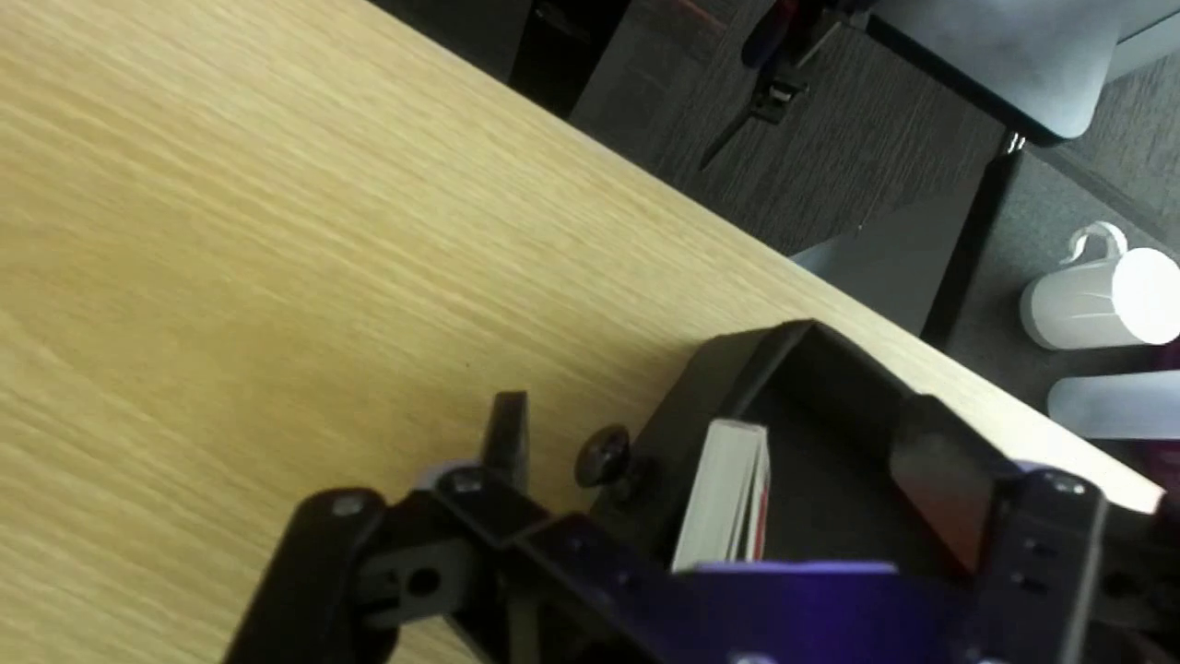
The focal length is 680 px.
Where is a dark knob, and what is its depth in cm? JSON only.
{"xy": [604, 457], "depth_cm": 21.1}
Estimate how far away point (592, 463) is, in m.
0.21
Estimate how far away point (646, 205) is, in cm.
27.0
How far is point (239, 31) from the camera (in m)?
0.24
